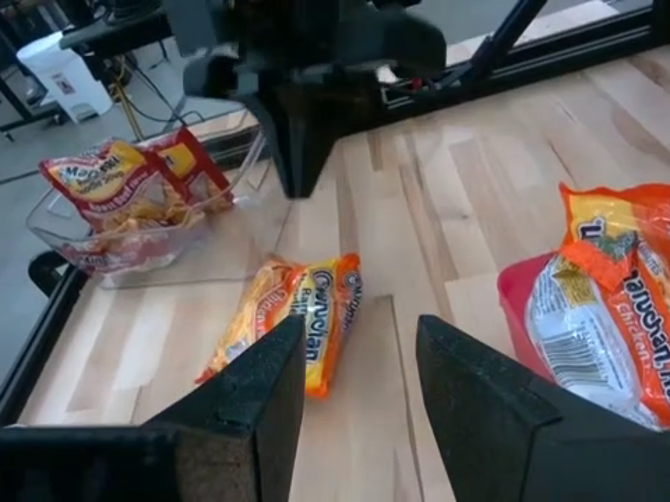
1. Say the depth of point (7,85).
156.6 inches
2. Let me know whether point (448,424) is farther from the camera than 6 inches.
nope
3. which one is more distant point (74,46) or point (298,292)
point (74,46)
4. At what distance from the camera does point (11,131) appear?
163.5 inches
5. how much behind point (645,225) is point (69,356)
7.9 inches
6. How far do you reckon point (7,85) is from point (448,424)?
202.6 inches
